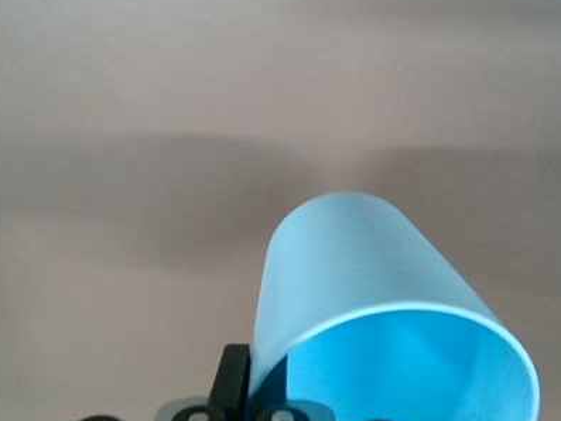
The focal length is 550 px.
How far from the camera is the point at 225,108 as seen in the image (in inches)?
10.36

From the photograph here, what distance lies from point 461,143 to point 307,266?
140 millimetres

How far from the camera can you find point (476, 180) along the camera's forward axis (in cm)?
26.8

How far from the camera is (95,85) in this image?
264 mm

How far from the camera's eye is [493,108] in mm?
252

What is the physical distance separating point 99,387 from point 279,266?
0.23 metres

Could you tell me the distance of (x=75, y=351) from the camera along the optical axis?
1.107ft

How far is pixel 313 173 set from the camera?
0.898 ft

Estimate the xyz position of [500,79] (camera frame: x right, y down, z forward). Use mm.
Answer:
(101, -60, 246)

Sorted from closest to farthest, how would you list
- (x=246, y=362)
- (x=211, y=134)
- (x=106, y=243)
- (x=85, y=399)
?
1. (x=246, y=362)
2. (x=211, y=134)
3. (x=106, y=243)
4. (x=85, y=399)

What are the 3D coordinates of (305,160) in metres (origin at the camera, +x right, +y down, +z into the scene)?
(0.013, -0.025, 0.271)

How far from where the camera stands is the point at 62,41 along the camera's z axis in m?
0.26

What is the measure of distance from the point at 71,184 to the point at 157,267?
0.210 feet

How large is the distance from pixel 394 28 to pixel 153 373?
244 mm

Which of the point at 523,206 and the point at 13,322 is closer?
the point at 523,206

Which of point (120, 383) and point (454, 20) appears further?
point (120, 383)

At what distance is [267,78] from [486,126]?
0.348 ft

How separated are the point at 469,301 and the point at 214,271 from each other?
194 millimetres

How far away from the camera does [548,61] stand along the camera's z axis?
241 millimetres

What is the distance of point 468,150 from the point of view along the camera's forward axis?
26.2 cm

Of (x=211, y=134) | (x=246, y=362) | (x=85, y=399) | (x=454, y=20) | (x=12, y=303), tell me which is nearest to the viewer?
(x=246, y=362)

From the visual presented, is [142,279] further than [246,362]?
Yes

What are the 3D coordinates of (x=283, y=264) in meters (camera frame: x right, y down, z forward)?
(0.001, 0.017, 0.170)
